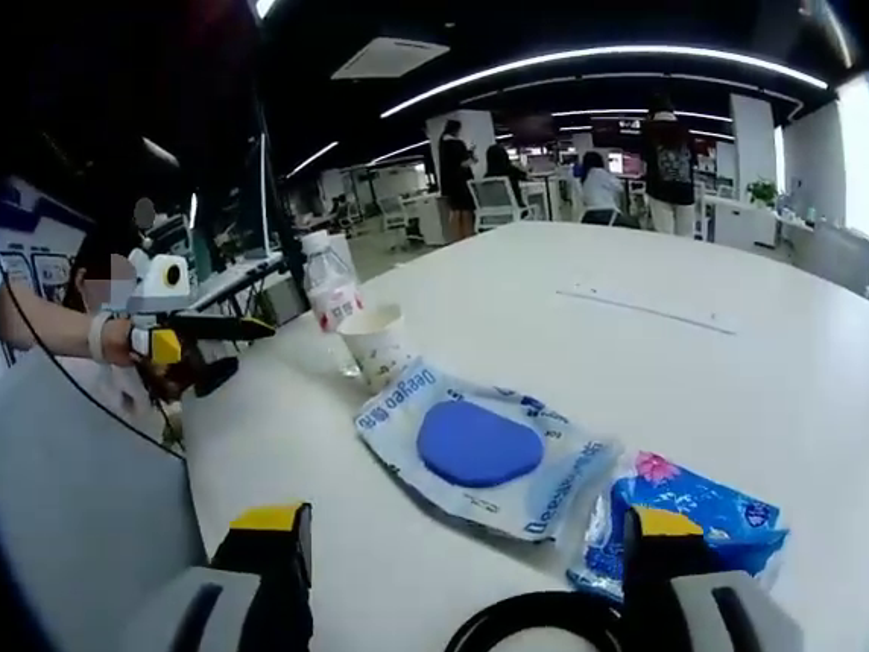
Q1. Rotate this image 180 degrees: would the wet-wipe pack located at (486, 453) then appear higher than the paper cup?
A1. yes

Q2. Which way in the image would the bottle located at (331, 291) need to slide to cover the wet-wipe pack, right or left?
A2. right

Q3. In the sentence 'the wet-wipe pack is ___ than the paper cup', which word makes the sentence false, smaller or bigger?
A3. smaller

Q4. A person stands opposite the camera, facing it. Is 'reach left from the wet-wipe pack' the right advice for getting the bottle located at (331, 291)?
A4. no

Q5. Compared with the wet-wipe pack, is the paper cup the object that calls for a wider grip from the robot hand?
A5. no

